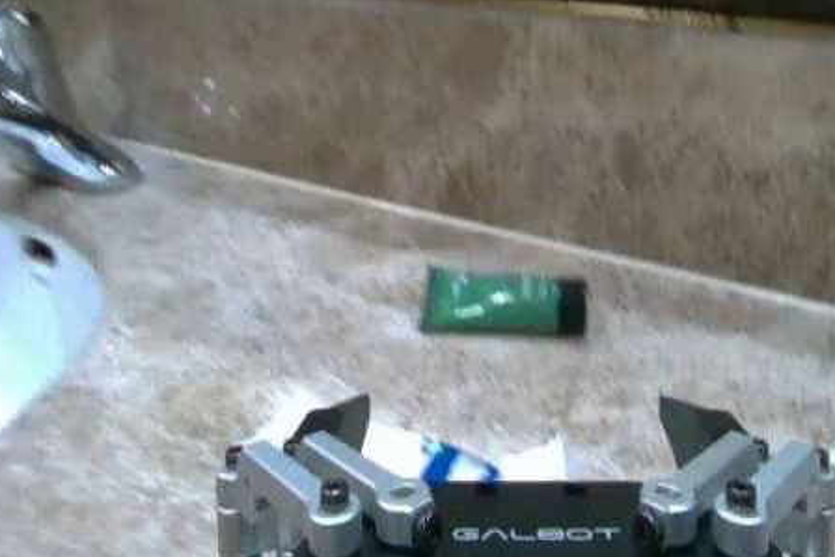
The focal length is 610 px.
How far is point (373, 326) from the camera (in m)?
0.373
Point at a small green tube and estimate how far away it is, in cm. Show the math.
Pixel: (465, 302)
Endpoints: (426, 299), (584, 304)
Apparent size = sqrt((584 - 426)^2 + (304 - 299)^2) = 158 px
Physical size: about 9.6 cm
Depth = focal length * physical size / apparent size = 610 * 9.6 / 158 = 37.1 cm
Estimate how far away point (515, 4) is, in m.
0.410
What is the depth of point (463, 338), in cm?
36.2
